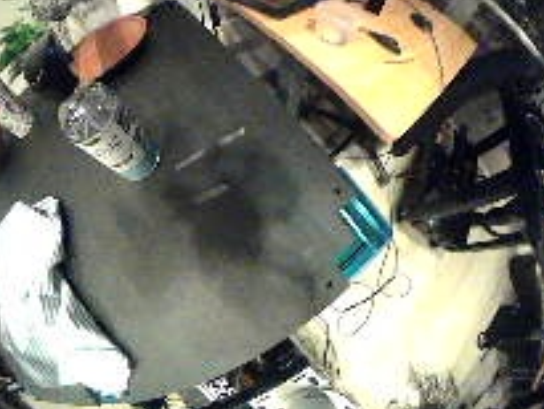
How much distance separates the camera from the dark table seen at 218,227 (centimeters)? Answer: 26.4 centimeters.
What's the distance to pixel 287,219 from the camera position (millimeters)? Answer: 273 millimeters.
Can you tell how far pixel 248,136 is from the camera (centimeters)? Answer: 29.3 centimeters.
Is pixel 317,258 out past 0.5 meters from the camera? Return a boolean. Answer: False
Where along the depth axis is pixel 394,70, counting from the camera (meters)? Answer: 0.371 meters.
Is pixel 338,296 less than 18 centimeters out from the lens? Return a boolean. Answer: False
